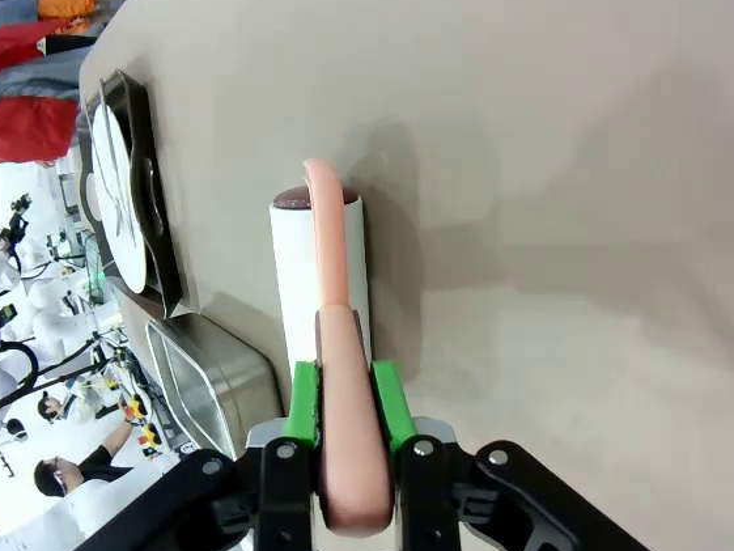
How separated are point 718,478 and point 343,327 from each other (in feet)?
0.51

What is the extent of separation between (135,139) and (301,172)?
268mm

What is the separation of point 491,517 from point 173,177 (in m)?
0.42

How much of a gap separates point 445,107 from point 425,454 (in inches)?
5.17

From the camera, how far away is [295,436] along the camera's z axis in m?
0.12

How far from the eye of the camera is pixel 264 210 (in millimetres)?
309

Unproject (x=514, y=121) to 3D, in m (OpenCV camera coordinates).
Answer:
(0.053, -0.055, 0.159)

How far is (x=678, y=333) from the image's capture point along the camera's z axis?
5.25 inches

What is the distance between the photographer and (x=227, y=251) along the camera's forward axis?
0.38 metres

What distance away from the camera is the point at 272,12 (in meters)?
0.24

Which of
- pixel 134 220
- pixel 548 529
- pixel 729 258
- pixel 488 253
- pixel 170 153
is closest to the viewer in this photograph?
pixel 548 529

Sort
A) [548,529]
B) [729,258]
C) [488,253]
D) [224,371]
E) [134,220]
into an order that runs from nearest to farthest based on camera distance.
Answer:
[548,529] → [729,258] → [488,253] → [224,371] → [134,220]

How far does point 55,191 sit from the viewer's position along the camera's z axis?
3.63 m

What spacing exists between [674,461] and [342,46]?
232 mm

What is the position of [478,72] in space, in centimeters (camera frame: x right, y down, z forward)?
(4.2, -7.6, 16.3)

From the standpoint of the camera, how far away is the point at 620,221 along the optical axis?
140 millimetres

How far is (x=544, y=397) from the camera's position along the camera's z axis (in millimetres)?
183

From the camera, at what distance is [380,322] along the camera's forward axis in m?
0.25

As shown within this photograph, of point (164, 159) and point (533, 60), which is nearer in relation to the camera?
point (533, 60)

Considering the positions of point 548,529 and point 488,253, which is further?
point 488,253

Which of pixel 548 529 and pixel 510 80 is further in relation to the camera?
pixel 510 80

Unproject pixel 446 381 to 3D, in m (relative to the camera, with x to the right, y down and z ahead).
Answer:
(0.039, 0.052, 0.225)

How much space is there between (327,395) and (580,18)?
14.6 centimetres
